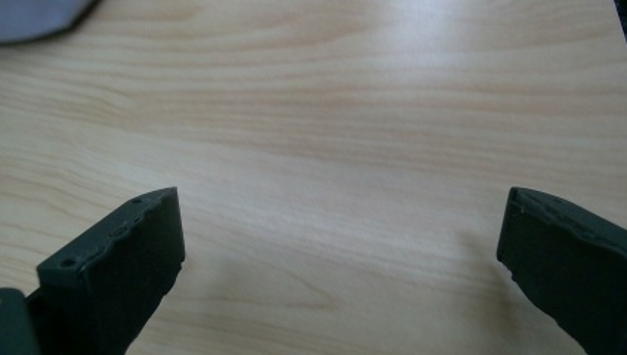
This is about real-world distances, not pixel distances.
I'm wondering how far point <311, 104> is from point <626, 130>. 11.9 centimetres.
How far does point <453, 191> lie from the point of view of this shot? 11.3 centimetres.
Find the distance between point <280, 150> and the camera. 12.7 centimetres.
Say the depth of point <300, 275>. 10.5 centimetres.
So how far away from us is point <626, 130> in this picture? 11.8 centimetres.
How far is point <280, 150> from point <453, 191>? 6.6 centimetres.
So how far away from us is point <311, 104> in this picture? 13.7 centimetres.
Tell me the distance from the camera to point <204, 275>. 10.7 centimetres.
